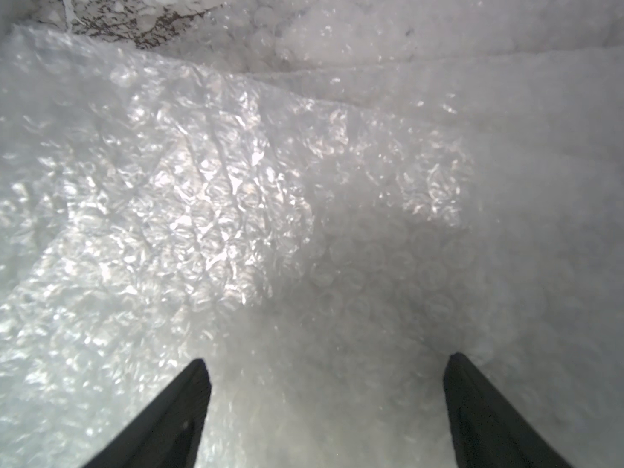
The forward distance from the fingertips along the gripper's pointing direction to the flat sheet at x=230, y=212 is 4.3 cm.
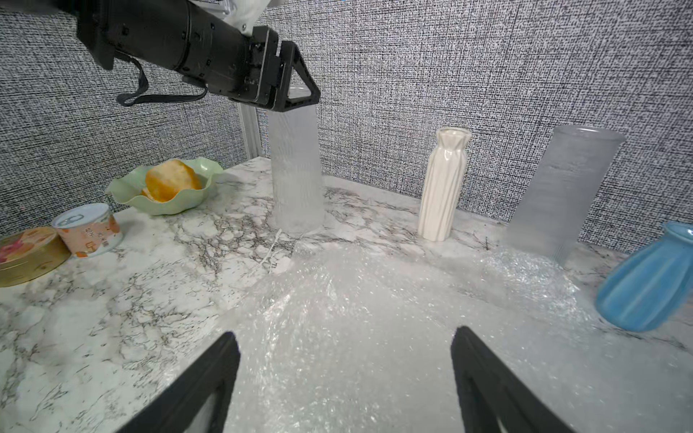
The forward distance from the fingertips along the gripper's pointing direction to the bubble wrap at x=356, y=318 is 17.3 cm.
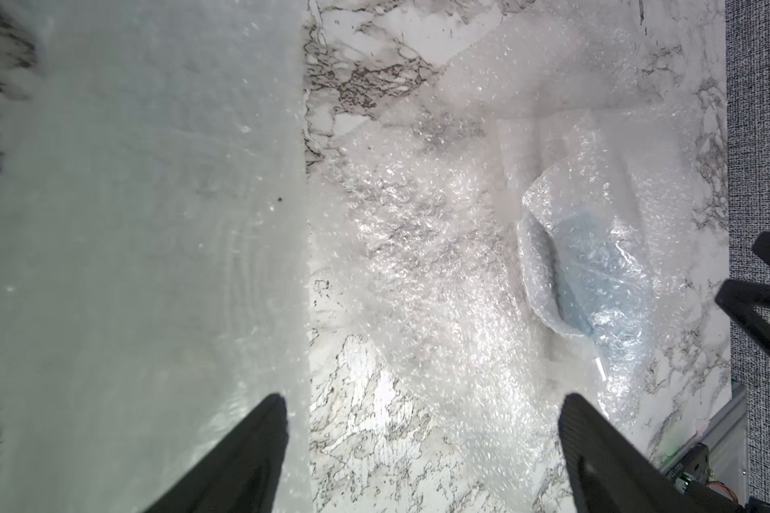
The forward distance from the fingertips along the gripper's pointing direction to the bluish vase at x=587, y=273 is 15.4 cm.
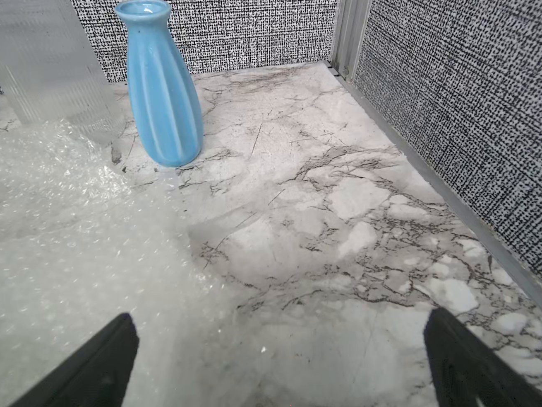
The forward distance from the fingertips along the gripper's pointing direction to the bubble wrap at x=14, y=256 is 9.6 cm.
